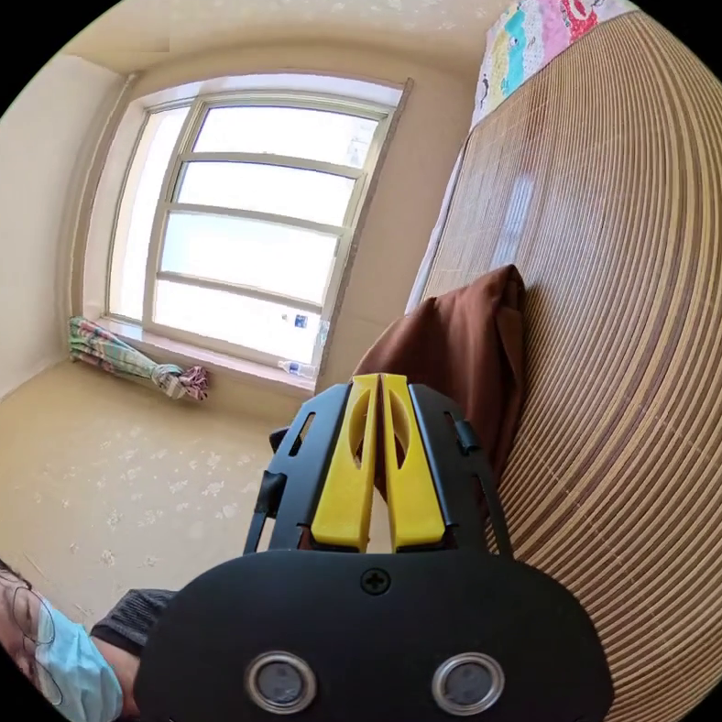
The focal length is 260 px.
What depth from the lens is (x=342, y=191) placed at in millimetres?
1541

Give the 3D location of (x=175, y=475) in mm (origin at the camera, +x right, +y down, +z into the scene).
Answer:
(-1024, 588, 1091)

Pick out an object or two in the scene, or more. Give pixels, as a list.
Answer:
- pants (468, 347)
- window (247, 227)
- mat (668, 300)

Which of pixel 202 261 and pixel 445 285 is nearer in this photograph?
pixel 445 285

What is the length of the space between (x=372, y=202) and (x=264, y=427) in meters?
1.624

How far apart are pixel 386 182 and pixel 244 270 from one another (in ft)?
3.705

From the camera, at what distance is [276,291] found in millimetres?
1757

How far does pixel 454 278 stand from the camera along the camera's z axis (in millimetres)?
660

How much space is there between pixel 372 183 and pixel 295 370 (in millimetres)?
1296

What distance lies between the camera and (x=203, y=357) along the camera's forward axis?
1706mm

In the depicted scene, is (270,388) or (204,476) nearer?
(204,476)

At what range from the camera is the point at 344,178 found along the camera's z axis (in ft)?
4.949

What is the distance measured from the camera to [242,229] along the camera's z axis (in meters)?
1.612

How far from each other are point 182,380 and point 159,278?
3.026 feet

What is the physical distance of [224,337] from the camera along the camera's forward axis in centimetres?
186.0

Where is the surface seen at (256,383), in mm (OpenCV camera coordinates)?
(-729, 143, 1686)

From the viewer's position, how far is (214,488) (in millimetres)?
1113

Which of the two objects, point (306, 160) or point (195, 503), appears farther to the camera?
point (306, 160)
